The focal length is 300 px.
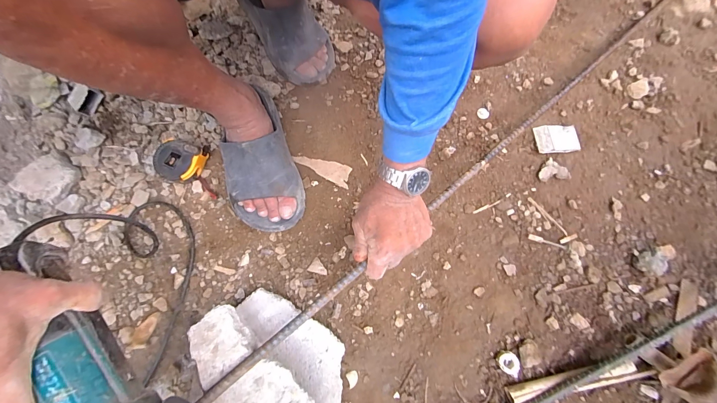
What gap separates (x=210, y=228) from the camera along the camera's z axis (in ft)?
1.660

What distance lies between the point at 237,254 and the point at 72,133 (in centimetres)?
40.7

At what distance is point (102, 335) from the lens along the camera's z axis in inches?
11.27

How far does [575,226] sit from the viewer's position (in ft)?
1.597

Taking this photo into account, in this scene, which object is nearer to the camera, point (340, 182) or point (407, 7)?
point (407, 7)

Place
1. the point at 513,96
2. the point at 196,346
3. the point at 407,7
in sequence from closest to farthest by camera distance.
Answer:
the point at 407,7
the point at 196,346
the point at 513,96

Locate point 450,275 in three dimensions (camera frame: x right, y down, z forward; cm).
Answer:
(14.0, 11.3, 46.3)

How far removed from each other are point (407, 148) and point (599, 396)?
0.431 m

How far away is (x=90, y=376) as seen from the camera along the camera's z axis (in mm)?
261

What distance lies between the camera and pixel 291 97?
58.3 centimetres

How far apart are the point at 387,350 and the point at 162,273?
372mm

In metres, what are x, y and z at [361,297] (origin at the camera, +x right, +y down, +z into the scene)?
(0.005, 0.145, 0.458)

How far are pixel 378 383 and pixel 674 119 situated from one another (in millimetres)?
690

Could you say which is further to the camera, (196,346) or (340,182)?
(340,182)

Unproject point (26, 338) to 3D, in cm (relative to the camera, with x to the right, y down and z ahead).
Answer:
(-26.6, 11.0, 24.4)

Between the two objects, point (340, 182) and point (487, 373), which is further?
point (340, 182)

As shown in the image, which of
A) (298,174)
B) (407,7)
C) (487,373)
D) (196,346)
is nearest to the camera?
(407,7)

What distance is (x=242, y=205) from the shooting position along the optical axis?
1.595ft

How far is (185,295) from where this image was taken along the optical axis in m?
0.468

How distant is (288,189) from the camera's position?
477mm

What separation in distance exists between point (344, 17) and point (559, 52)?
1.463ft

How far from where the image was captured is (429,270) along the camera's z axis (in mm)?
470

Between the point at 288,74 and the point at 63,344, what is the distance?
48.9 cm
